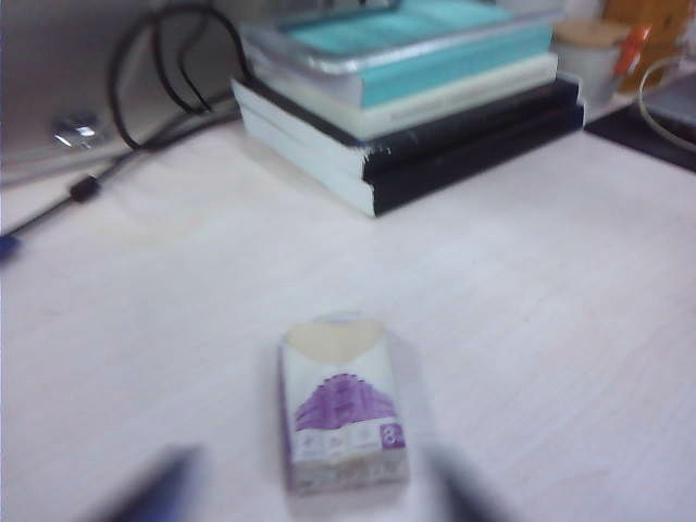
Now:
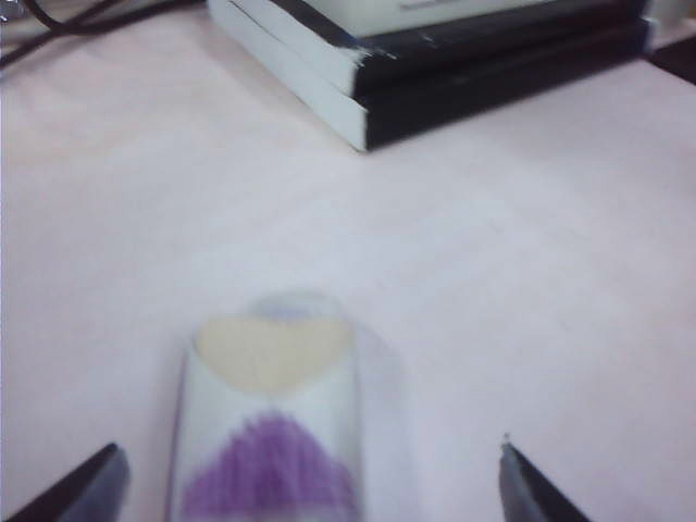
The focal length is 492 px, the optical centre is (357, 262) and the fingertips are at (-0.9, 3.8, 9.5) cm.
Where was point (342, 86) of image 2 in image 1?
[354, 174]
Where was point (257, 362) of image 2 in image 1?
[326, 345]
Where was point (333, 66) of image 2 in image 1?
[347, 160]
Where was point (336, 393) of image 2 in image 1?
[377, 357]
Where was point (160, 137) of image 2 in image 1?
[225, 219]
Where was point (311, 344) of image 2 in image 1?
[358, 333]
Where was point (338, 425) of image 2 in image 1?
[381, 374]
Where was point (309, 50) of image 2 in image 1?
[328, 150]
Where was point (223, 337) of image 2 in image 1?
[303, 334]
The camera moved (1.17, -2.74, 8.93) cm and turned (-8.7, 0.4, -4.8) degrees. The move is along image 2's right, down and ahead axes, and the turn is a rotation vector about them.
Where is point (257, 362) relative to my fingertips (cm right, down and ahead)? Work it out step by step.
In image 1: (326, 345)
Lens distortion: small
With the camera's turn undone = (326, 345) rotated by (8.7, -0.4, 4.8) degrees = (319, 267)
Disparity in y = 267 - 362 = -95 px
Pixels from centre = 267 - 262 = 5 px
Depth = (focal length × move down - pixels from centre × move ahead) / disparity = (492 × (-2.74) - 5 × 8.93) / (-95) = (-1348.08 - 44.65) / (-95) = -1392.73 / (-95) = 14.7 cm
Right of the camera = (x - centre x) × depth / focal length = (257 - 357) × 14.7 / 492 = -3.0 cm
Down from the camera = (y - centre y) × depth / focal length = (362 - 262) × 14.7 / 492 = 3.0 cm
Offset = (right, down, depth) - fingertips = (-3.0, 3.0, 14.7) - (-0.9, 3.8, 9.5) = (-2.1, -0.8, 5.2) cm
Would the fingertips close on that exact spot? no
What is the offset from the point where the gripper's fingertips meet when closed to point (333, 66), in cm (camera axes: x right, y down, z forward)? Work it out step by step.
In image 1: (347, 160)
Lens distortion: small
With the camera's turn undone = (347, 160) rotated by (8.7, -0.4, 4.8) degrees = (355, 78)
Disparity in x = 355 - 333 = 22 px
Pixels from centre = 355 - 357 = -2 px
Depth = (focal length × move right - pixels from centre × move ahead) / disparity = (492 × 1.17 - (-2) × 8.93) / 22 = (575.64 - (-17.86)) / 22 = 593.5 / 22 = 27.0 cm
Right of the camera = (x - centre x) × depth / focal length = (333 - 357) × 27.0 / 492 = -1.3 cm
Down from the camera = (y - centre y) × depth / focal length = (66 - 262) × 27.0 / 492 = -10.8 cm
Offset = (right, down, depth) - fingertips = (-1.3, -10.8, 27.0) - (-0.9, 3.8, 9.5) = (-0.4, -14.6, 17.5) cm
Would the fingertips close on that exact spot? no
